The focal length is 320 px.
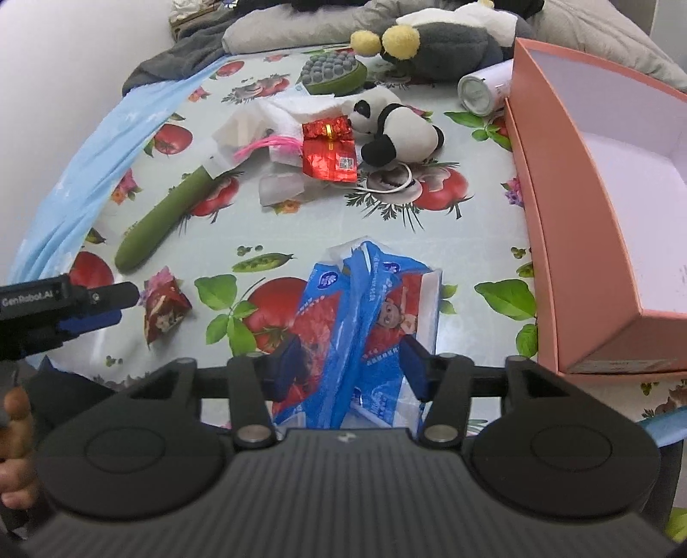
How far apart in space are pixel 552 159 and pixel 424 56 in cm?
24.6

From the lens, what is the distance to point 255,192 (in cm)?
34.2

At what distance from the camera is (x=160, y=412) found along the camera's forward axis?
0.181 ft

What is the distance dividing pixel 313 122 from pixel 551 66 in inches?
11.87

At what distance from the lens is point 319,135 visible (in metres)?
0.326

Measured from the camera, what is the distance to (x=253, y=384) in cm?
7.6

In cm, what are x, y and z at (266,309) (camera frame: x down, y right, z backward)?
(3.7, -7.0, -26.0)

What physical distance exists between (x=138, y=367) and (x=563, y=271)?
0.365 meters

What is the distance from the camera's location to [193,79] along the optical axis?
0.589 metres

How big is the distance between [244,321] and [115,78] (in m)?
1.613

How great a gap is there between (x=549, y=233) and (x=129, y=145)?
66.4 cm

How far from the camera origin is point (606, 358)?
0.133 m

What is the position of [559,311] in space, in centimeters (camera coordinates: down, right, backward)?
(3.1, 13.9, -17.8)

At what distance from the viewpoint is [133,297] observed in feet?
0.652

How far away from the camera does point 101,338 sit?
26.5 centimetres

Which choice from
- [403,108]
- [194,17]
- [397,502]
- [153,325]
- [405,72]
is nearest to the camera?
[397,502]

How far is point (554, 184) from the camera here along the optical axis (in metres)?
0.201

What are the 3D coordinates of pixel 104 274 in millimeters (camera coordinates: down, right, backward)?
(11, -282, -288)

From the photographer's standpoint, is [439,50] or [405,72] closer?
[439,50]

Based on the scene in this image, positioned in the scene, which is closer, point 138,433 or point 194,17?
point 138,433

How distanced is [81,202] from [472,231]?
597 millimetres

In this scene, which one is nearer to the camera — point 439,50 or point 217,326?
point 217,326

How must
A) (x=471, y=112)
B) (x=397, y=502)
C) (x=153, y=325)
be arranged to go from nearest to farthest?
(x=397, y=502)
(x=153, y=325)
(x=471, y=112)
